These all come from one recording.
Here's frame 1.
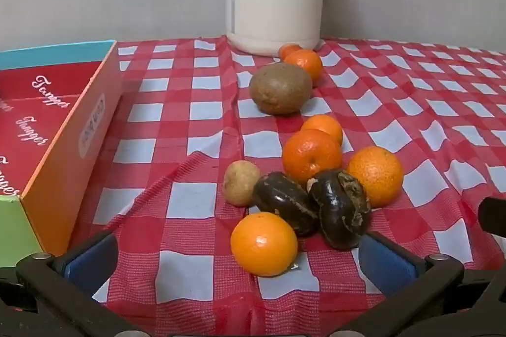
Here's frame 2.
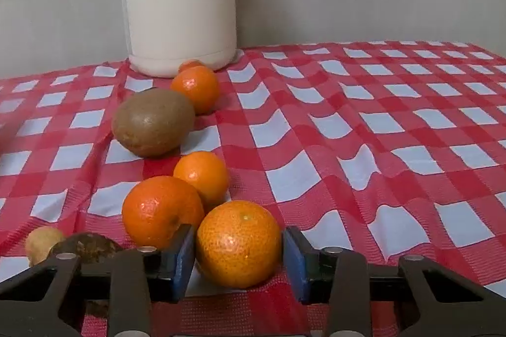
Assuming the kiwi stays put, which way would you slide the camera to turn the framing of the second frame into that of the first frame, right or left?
left
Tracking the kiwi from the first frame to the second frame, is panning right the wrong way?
yes
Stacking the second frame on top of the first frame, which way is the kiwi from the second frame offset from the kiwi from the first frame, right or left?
left
